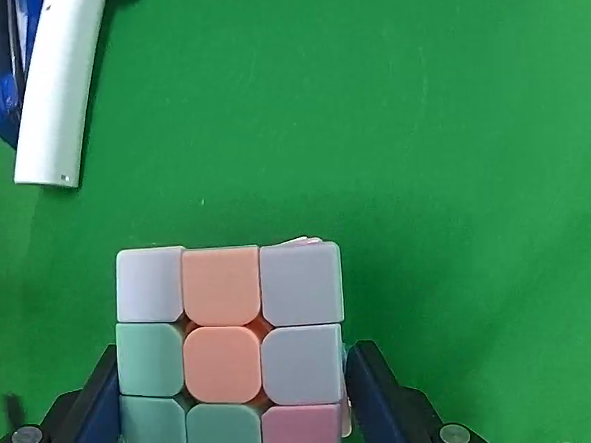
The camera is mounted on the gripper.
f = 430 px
Would you mind estimating how wide the pastel cube near x=229, y=357 is? Report lengths in cm.

1.8 cm.

